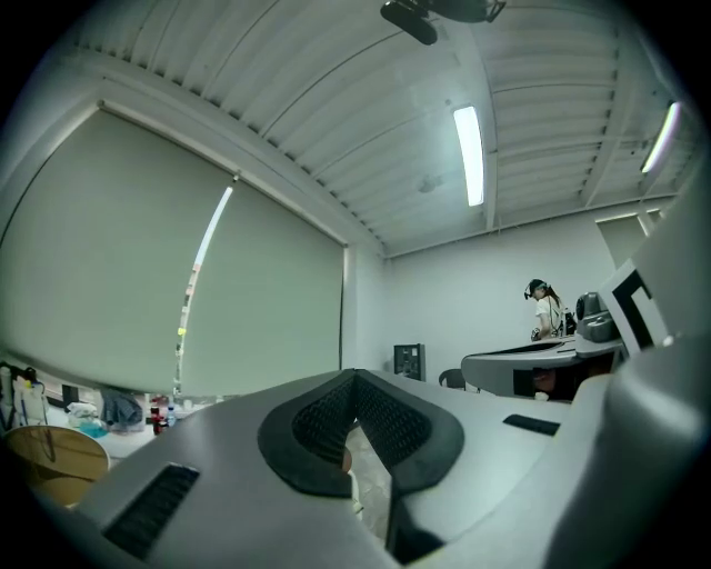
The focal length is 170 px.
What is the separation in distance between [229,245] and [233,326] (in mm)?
688

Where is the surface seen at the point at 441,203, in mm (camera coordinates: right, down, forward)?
(1273, -1189, 2101)

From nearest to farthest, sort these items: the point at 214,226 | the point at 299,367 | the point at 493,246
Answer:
the point at 214,226 → the point at 299,367 → the point at 493,246

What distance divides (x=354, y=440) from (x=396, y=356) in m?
1.245

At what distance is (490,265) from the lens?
2.241 metres

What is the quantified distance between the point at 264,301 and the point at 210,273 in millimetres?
528

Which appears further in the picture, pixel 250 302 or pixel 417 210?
pixel 417 210

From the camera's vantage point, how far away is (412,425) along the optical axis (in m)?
0.061

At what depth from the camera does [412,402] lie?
2.64 inches

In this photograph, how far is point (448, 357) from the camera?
2.298 metres

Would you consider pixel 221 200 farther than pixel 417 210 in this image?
No

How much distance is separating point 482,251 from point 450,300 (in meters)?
0.999

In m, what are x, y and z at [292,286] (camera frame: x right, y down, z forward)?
(-0.638, -0.007, 1.735)

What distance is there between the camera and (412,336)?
269.9 cm

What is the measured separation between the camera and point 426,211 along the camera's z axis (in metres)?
2.278

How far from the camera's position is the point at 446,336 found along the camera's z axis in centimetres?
240.2

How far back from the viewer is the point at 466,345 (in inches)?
86.47
